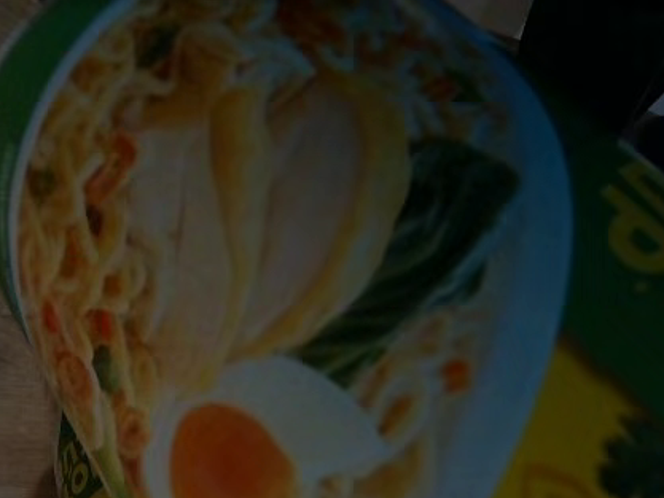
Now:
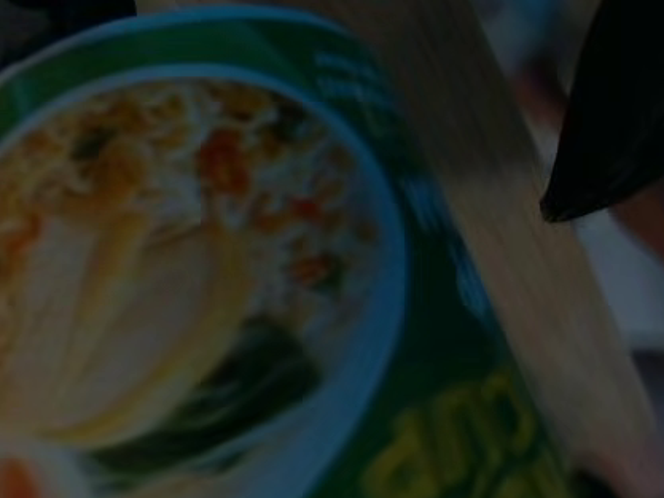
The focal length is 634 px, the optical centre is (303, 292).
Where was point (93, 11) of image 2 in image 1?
moved
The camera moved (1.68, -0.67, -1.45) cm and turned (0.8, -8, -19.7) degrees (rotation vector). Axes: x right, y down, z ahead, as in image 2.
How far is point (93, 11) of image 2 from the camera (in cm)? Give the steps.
In image 1: it moved, so can't triangulate
Depth by eye ≈ 7.2 cm
